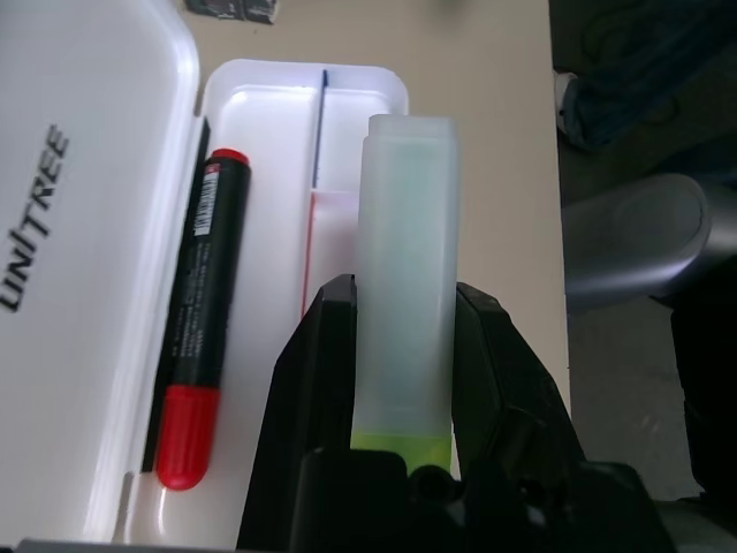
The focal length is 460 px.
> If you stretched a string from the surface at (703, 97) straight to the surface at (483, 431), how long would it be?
136.8 cm
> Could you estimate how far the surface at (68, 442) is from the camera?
13.2 cm
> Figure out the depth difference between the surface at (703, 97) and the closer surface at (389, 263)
97.9 cm
